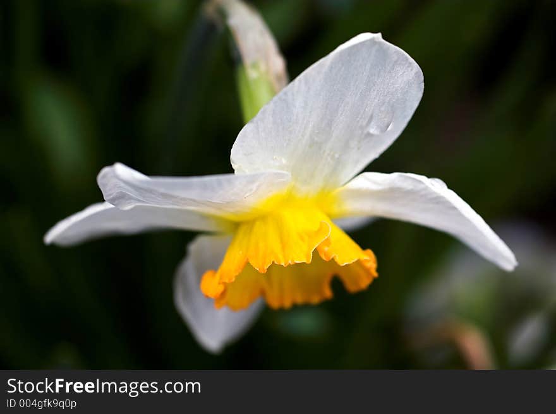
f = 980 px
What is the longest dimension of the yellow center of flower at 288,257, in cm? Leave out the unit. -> 3.0
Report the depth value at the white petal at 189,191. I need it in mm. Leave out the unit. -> 152
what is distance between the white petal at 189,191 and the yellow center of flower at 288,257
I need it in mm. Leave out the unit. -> 25
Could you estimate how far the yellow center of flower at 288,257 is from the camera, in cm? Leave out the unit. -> 16.8
